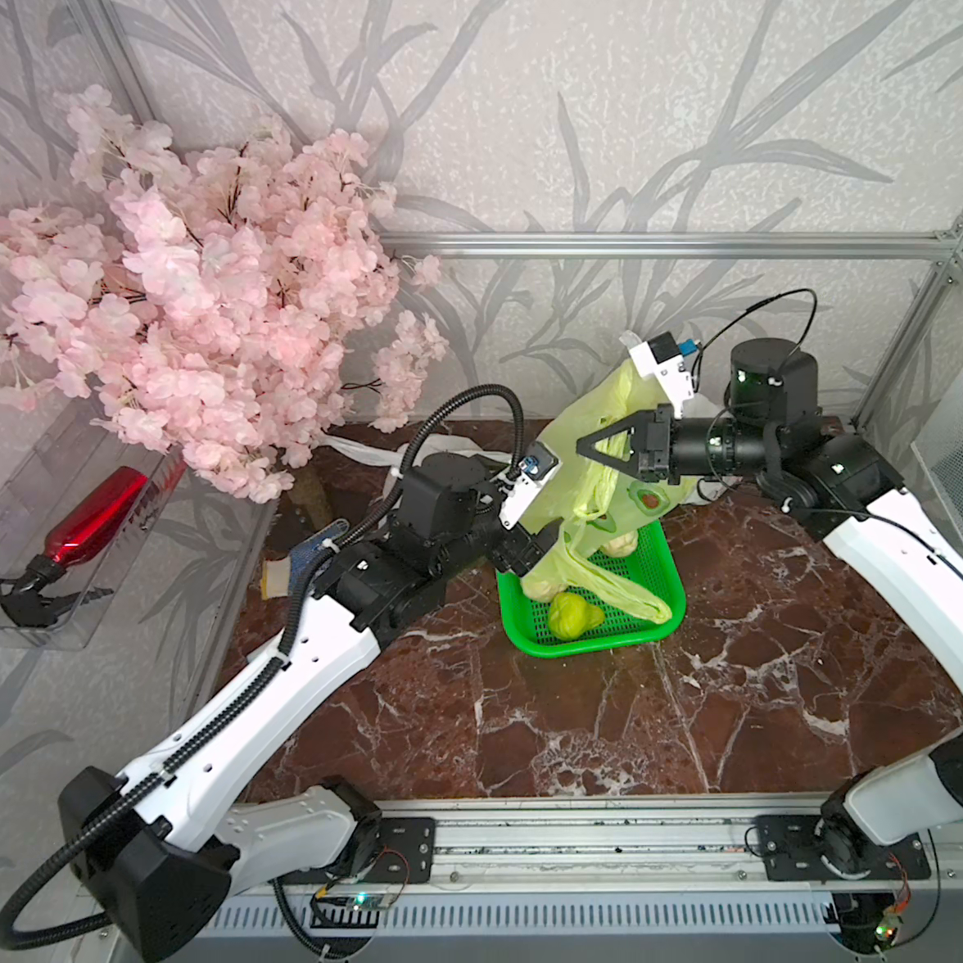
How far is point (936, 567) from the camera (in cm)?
45.1
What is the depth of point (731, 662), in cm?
91.2
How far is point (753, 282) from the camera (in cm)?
104.6
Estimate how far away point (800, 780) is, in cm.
80.7
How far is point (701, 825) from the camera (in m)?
0.784
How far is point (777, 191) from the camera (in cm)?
92.3
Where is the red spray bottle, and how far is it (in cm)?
(93, 518), 64.0 cm
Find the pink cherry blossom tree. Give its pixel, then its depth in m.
(203, 300), 0.547 m
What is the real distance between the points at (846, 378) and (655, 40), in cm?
72.2
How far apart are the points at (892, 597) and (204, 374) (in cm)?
64.1
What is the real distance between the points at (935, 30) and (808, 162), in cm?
19.4
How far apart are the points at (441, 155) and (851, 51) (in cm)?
56.5
